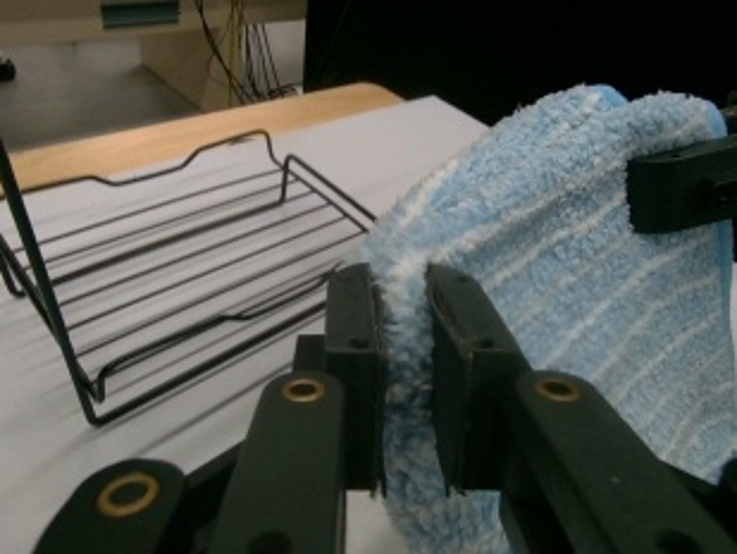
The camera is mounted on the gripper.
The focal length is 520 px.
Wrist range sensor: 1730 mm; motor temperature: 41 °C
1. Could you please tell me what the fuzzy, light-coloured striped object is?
A blue and white cloth
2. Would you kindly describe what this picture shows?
Black robot gripper jaws hold a fluffy blue and white striped cloth beside a black wire rack on a white-covered table.
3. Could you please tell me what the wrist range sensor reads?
1730 mm
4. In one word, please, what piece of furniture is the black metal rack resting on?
Table
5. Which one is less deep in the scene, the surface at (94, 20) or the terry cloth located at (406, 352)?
terry cloth located at (406, 352)
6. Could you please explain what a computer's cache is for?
A cache keeps frequently used data close at hand so that it can be accessed more quickly.
